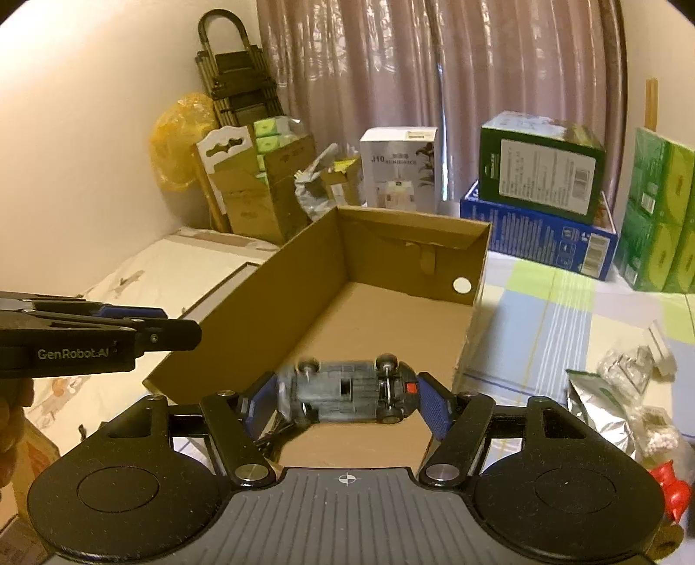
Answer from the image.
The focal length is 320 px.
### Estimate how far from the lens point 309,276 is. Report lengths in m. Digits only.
0.416

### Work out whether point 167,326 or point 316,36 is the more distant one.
point 316,36

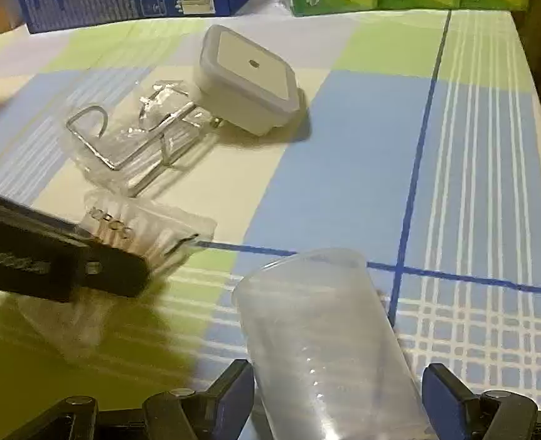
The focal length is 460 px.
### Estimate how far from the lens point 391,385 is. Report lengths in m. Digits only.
0.126

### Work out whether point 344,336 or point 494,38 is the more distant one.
point 494,38

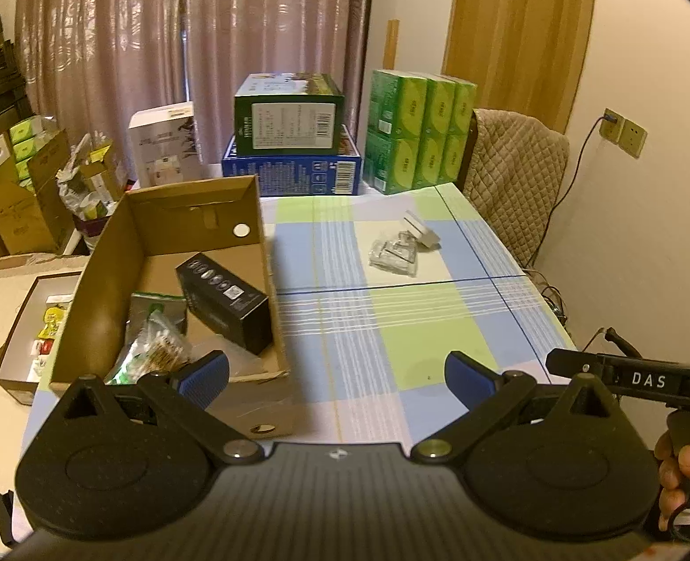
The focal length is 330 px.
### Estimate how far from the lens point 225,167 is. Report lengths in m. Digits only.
0.597

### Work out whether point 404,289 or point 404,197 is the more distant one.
point 404,197

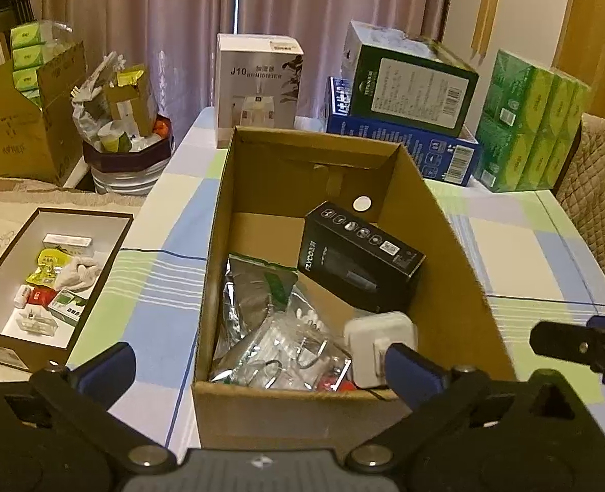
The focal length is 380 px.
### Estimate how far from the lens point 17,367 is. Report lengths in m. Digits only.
0.521

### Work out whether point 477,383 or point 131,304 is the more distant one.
point 131,304

